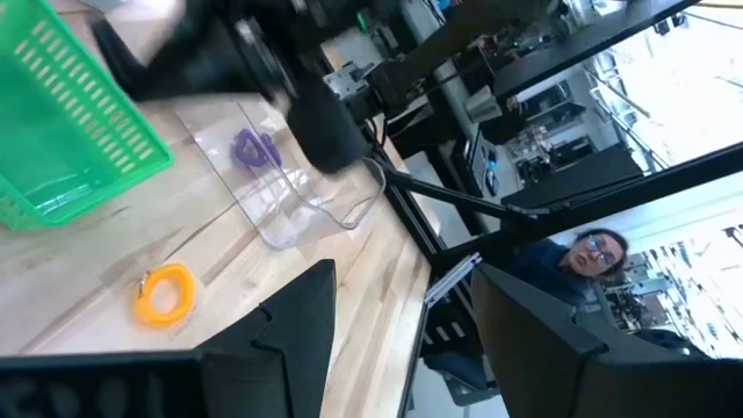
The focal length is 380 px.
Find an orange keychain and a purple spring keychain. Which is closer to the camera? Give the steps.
Orange keychain: pixel (174, 272), depth ~ 34.5 cm
Purple spring keychain: pixel (253, 160), depth ~ 48.0 cm
Depths: 34.5 < 48.0
Answer: orange keychain
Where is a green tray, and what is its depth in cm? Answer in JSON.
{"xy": [84, 149], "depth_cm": 31.8}
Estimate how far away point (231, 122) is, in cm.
47.9
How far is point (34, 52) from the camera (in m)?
0.29
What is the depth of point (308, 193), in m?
0.56
